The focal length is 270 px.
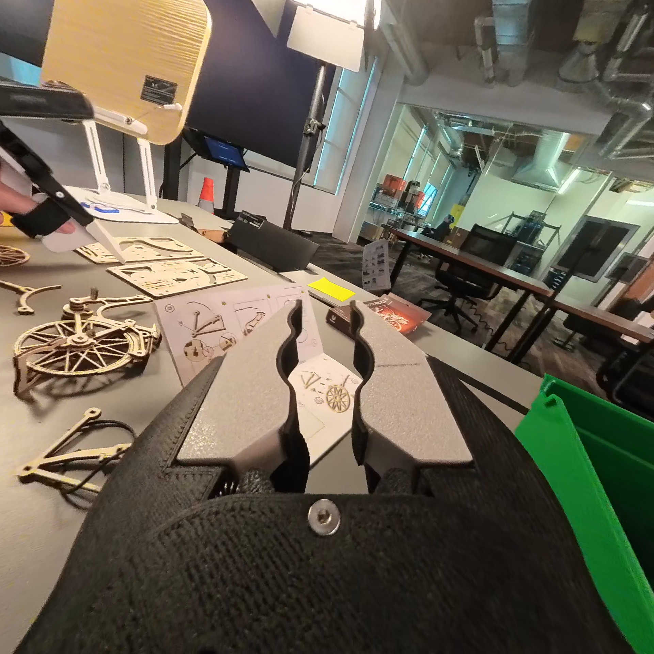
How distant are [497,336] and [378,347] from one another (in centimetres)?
259.6

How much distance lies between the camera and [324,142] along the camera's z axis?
433.7 centimetres

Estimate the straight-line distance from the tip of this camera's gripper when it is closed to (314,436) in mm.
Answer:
119

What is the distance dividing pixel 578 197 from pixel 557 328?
7.497 ft

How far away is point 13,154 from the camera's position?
0.26 meters

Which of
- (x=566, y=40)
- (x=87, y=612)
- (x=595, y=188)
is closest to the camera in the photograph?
(x=87, y=612)

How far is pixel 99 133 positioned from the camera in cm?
223.0

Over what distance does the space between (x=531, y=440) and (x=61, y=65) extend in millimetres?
916

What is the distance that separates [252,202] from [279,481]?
394.6 cm

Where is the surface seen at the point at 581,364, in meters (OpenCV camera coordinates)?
(2.891, 0.431, 3.111)

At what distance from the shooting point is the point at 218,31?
1.31m

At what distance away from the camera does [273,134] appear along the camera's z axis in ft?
5.94

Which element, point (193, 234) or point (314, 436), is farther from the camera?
point (193, 234)

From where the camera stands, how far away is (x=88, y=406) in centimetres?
18.2

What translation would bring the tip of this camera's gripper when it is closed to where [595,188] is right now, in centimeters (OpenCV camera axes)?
(441.2, -225.3, 434.8)

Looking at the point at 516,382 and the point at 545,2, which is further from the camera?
the point at 545,2

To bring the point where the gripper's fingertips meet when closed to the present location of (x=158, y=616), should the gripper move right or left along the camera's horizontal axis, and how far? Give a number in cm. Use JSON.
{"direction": "left", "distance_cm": 2.4}

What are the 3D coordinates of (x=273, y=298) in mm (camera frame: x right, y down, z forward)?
(-55, -29, 285)

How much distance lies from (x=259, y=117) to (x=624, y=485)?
83.86 inches

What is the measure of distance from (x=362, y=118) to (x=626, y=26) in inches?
124.94

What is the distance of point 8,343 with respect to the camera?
206 mm

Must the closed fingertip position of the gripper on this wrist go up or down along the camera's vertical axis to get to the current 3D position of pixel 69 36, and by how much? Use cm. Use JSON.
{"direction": "up", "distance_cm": 52.5}

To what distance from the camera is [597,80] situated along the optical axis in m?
3.17

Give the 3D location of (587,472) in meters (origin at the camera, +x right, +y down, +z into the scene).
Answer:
(0.110, 0.062, 0.116)

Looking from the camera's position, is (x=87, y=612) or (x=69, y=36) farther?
(x=69, y=36)

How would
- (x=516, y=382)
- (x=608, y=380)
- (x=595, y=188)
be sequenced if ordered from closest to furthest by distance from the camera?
1. (x=516, y=382)
2. (x=608, y=380)
3. (x=595, y=188)

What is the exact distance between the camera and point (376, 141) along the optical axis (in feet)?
15.67
